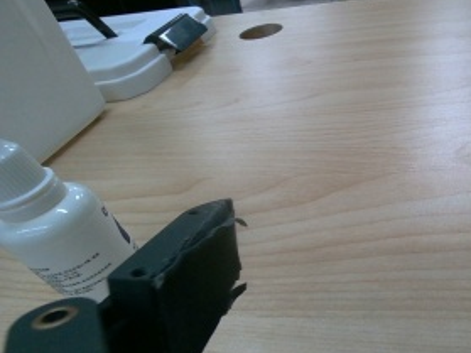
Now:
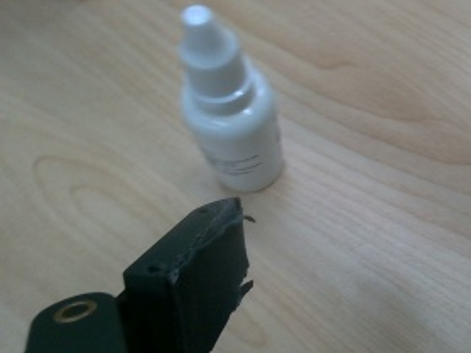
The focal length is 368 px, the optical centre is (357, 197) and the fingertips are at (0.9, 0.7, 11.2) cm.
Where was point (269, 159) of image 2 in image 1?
[117, 257]
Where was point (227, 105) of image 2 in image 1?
[31, 201]
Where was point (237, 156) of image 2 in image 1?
[73, 260]
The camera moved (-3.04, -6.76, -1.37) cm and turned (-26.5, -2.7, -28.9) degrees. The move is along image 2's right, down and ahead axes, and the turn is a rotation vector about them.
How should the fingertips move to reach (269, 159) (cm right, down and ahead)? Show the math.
Match in image 1: (117, 257)
Lens distortion: small
Corrected for the turn = (117, 257) rotated by (26.5, 2.7, 28.9) degrees = (161, -42)
Shift in y = -42 - 159 = -201 px
Pixels from centre = -42 - 197 = -239 px
Depth = (focal length * move down - pixels from centre * move ahead) / shift = (368 * (-6.76) - (-239) * (-1.37)) / (-201) = (-2487.68 - 327.43) / (-201) = -2815.11 / (-201) = 14.0 cm
Right of the camera = (x - centre x) * depth / focal length = (269 - 357) * 14.0 / 368 = -3.3 cm
Down from the camera = (y - centre y) * depth / focal length = (159 - 197) * 14.0 / 368 = -1.4 cm
Offset = (right, down, depth) - fingertips = (-3.3, -1.4, 14.0) - (0.9, 0.7, 11.2) = (-4.2, -2.1, 2.8) cm
If I closed now, would that point be between the fingertips? no
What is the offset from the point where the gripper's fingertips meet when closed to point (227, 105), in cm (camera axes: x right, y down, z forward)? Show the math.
Match in image 1: (31, 201)
Lens distortion: small
Corrected for the turn = (31, 201) rotated by (26.5, 2.7, 28.9) degrees = (83, -166)
Shift in y = -166 - 105 = -271 px
Pixels from centre = -166 - 197 = -363 px
Depth = (focal length * move down - pixels from centre * move ahead) / shift = (368 * (-6.76) - (-363) * (-1.37)) / (-271) = (-2487.68 - 497.31) / (-271) = -2984.99 / (-271) = 11.0 cm
Right of the camera = (x - centre x) * depth / focal length = (227 - 357) * 11.0 / 368 = -3.9 cm
Down from the camera = (y - centre y) * depth / focal length = (105 - 197) * 11.0 / 368 = -2.8 cm
Offset = (right, down, depth) - fingertips = (-3.9, -2.8, 11.0) - (0.9, 0.7, 11.2) = (-4.8, -3.5, -0.2) cm
If I closed now, would that point be between the fingertips? no
